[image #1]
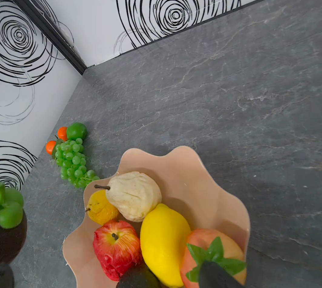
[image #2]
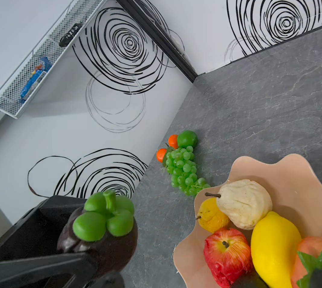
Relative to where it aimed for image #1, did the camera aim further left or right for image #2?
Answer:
left
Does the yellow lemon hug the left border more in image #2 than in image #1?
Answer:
no
